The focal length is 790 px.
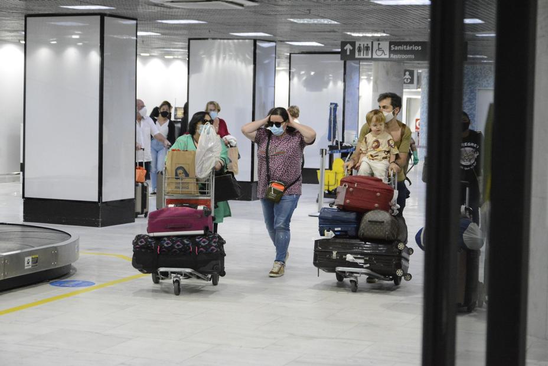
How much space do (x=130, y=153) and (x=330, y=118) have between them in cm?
630

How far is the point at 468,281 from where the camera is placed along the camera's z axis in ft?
5.33

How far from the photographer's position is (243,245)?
1084cm

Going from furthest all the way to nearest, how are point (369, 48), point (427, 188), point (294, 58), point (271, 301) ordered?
point (294, 58) > point (369, 48) > point (271, 301) > point (427, 188)

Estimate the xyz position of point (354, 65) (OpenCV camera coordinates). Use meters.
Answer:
(2.25, -3.32, 22.28)

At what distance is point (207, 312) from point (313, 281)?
6.05 feet

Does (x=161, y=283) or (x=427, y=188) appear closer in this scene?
(x=427, y=188)

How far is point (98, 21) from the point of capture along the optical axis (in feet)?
40.3

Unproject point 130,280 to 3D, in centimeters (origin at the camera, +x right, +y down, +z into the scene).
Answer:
(-148, 100, 812)

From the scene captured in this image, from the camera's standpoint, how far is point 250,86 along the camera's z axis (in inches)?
688

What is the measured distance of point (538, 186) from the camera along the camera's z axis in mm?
5105

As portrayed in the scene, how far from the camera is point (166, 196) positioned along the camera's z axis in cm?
797

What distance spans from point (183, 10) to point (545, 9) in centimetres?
860

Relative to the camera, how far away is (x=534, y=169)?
4938mm

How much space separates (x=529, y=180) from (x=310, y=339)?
175 inches

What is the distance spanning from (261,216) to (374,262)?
6.91 meters

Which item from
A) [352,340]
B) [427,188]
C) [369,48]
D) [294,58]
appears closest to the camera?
[427,188]

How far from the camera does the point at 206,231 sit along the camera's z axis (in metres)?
7.48

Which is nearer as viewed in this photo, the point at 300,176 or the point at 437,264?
the point at 437,264

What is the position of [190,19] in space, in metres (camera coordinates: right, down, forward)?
(-1.51, -2.97, 14.33)

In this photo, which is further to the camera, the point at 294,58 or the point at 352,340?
the point at 294,58

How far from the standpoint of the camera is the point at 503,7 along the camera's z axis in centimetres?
150

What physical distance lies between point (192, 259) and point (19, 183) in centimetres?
1466
